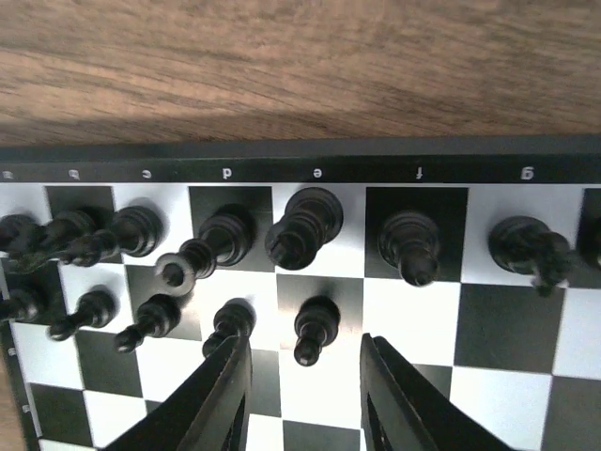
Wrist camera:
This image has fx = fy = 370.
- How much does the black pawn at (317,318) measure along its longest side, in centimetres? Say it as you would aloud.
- Two centimetres
